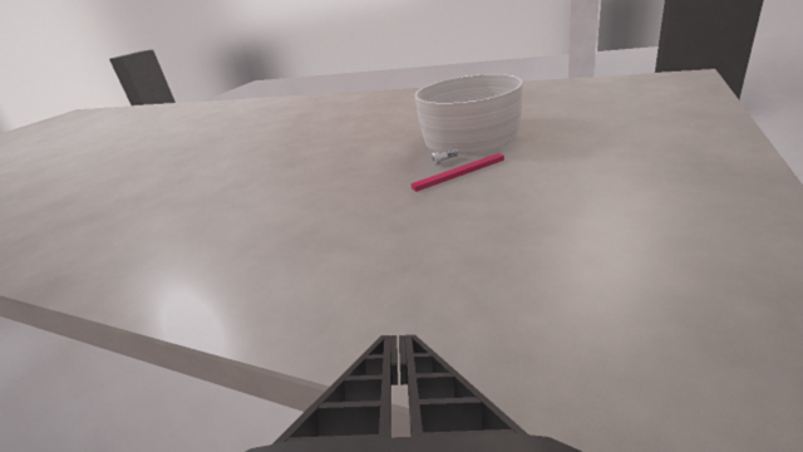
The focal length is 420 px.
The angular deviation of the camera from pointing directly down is 60 deg.
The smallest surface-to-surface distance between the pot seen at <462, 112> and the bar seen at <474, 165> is 0.9 inches.
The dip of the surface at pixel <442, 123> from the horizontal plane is 86 deg.
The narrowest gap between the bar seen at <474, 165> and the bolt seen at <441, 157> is 1.1 inches.
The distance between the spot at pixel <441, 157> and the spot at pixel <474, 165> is 1.6 inches.
